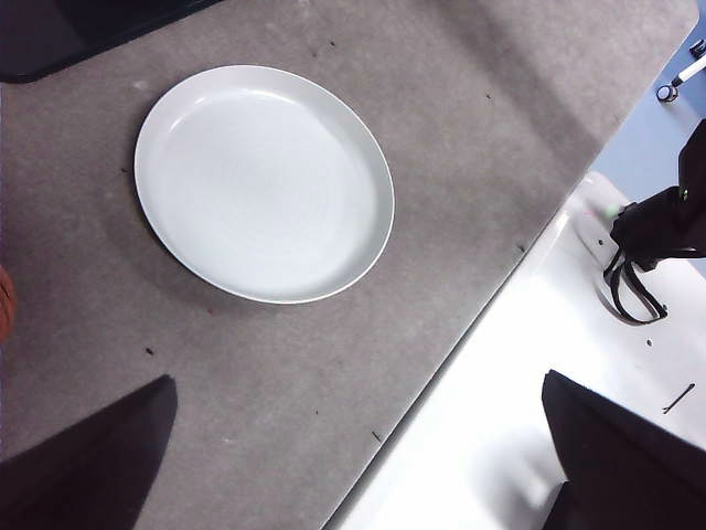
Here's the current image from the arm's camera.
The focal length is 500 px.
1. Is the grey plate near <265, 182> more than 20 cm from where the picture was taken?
Yes.
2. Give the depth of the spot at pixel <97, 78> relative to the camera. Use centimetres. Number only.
35.0
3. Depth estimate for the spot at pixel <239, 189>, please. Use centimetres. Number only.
36.2
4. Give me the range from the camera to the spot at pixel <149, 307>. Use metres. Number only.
0.316
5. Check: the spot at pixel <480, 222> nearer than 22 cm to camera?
No.
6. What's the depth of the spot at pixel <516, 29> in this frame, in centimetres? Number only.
56.8
